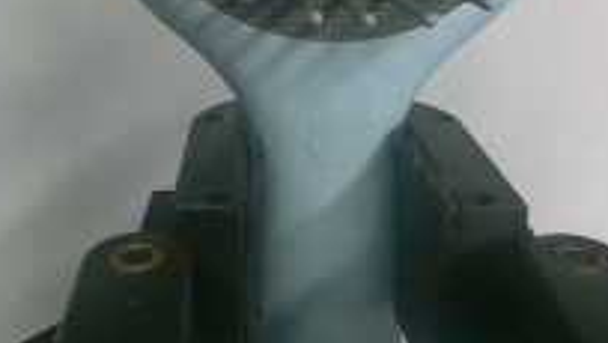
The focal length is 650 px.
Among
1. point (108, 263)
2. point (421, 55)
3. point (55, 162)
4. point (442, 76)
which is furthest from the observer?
point (442, 76)

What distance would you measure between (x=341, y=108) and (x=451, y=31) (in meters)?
0.019

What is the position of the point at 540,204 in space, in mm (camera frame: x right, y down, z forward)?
(68, 9, 194)

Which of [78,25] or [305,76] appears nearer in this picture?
[305,76]

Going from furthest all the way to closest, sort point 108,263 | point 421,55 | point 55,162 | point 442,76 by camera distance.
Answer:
1. point 442,76
2. point 55,162
3. point 421,55
4. point 108,263

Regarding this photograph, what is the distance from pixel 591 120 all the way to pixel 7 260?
0.175 metres

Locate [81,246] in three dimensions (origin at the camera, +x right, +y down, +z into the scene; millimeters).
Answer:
(-60, 20, 172)

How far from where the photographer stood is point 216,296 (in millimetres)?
73

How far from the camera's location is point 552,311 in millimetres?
64

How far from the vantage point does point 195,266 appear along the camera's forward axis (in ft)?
0.237

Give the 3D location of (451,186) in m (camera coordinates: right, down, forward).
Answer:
(0.017, 0.002, 0.075)

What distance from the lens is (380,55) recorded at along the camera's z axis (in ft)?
0.277

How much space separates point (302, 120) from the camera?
0.276 feet

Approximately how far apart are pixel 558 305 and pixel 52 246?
0.462ft

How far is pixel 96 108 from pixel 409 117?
0.118 meters

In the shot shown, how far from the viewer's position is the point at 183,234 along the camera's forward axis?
0.071 metres

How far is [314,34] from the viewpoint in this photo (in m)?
0.083

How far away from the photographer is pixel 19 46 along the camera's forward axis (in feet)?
0.607

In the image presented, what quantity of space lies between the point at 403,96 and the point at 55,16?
140mm

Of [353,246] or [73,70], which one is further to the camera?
[73,70]

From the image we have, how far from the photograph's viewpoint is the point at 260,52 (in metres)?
0.083

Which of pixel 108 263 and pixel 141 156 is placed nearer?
pixel 108 263

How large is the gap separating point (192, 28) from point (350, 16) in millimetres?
20
